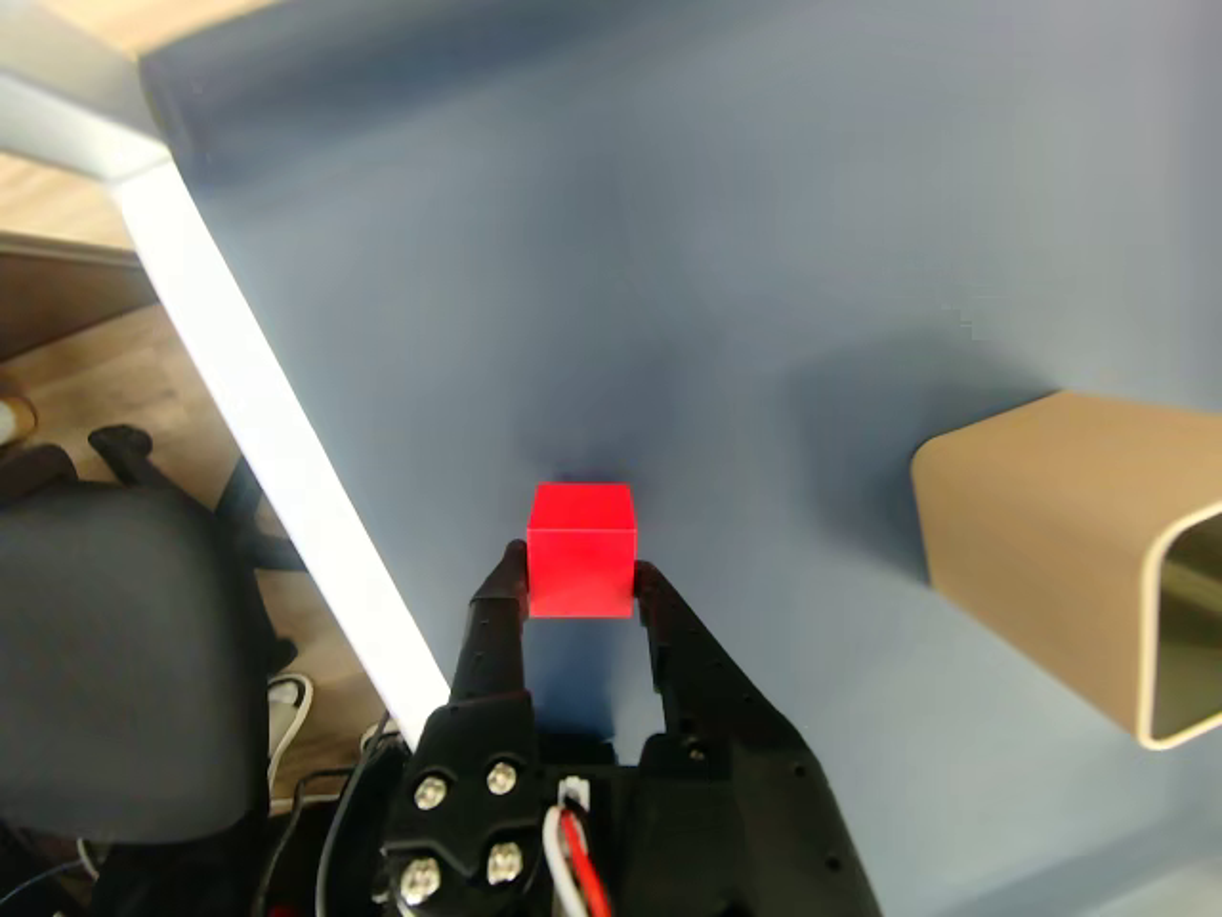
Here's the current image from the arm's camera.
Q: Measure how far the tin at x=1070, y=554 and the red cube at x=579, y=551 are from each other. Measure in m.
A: approx. 0.136 meters
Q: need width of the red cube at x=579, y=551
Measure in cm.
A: approx. 3.2 centimeters
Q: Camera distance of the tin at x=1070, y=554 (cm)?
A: approx. 12.9 centimeters
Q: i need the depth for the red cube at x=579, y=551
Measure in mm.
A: approx. 138 millimeters
